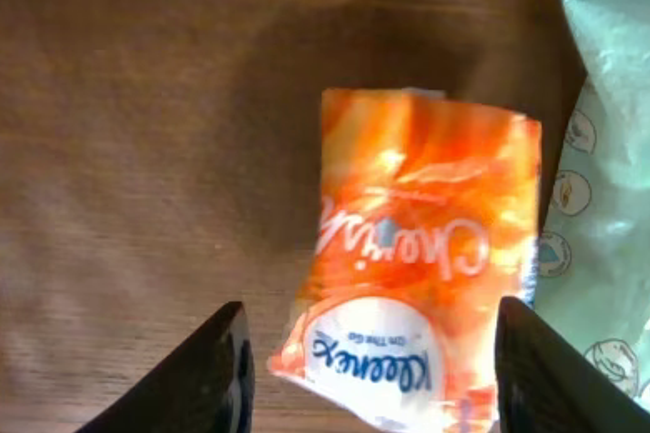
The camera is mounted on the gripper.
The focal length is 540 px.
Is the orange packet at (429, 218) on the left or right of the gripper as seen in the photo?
right
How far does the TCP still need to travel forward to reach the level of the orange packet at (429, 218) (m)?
0.021
